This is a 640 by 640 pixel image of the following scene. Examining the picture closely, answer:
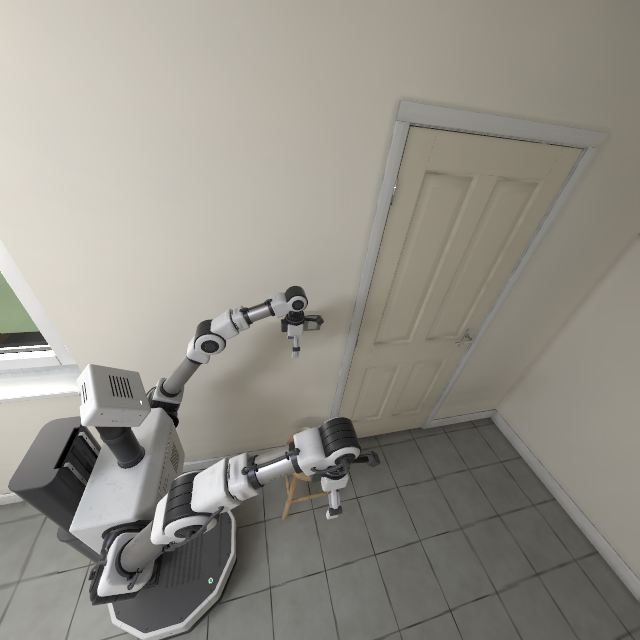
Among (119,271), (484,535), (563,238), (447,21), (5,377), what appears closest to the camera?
(447,21)

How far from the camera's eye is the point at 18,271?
3.090 feet

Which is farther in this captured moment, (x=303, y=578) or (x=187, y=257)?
(x=303, y=578)

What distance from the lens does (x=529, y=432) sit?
2108 mm

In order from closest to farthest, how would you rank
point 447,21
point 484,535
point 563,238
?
point 447,21 < point 563,238 < point 484,535

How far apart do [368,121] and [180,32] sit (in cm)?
53.3

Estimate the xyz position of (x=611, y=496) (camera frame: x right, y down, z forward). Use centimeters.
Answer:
(174.9, 105.9, 163.8)

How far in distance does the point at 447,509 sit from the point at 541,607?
569mm

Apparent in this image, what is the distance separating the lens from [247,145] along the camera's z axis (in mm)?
824

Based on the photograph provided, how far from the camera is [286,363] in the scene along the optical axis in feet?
4.71

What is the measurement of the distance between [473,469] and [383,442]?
67.7 cm

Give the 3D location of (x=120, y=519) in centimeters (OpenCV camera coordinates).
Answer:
(-49.9, 49.9, 68.3)

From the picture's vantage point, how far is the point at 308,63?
74.4 cm

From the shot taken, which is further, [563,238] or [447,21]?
[563,238]

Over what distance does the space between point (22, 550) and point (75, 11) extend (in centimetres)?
231.1

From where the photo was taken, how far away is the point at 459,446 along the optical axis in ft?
7.15

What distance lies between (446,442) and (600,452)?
35.14 inches

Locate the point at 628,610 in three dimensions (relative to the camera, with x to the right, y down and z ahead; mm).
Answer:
(1697, 1598, 1501)

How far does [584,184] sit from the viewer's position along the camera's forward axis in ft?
3.90

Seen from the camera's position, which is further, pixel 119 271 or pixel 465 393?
pixel 465 393

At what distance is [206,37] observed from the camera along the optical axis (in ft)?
2.20

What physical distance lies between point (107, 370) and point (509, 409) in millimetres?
2700

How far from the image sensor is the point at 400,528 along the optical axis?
169.4 centimetres
